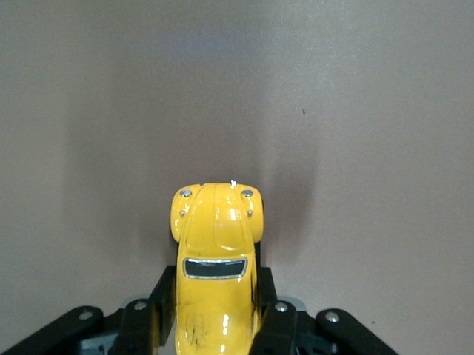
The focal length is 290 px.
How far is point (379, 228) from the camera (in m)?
0.16
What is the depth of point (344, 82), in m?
0.16
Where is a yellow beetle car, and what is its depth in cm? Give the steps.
Position in the image: (216, 222)
Opposite edges: (177, 268), (256, 268)
Span in the image = 256 - 177 = 79 px
Physical span ≈ 3.7 cm
Depth = focal length * physical span / span in the image = 290 * 3.7 / 79 = 13.6 cm
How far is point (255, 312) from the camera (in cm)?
13.5
